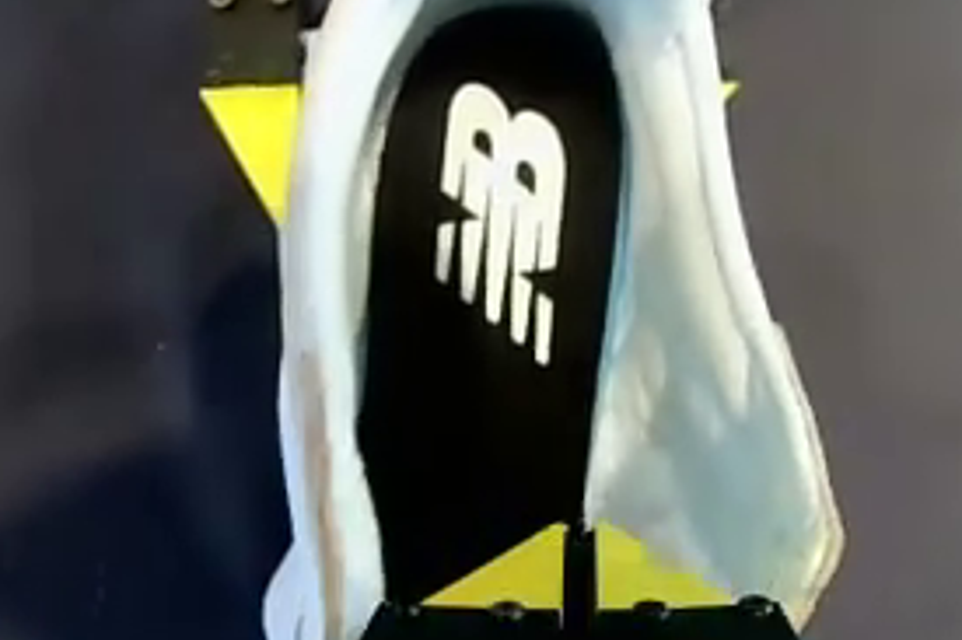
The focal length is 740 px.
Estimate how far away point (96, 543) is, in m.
0.160
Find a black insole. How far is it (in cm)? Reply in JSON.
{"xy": [501, 159], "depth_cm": 15.8}
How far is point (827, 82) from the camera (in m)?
0.239
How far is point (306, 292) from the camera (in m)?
0.108
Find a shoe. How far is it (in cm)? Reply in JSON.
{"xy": [529, 340], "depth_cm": 15.9}
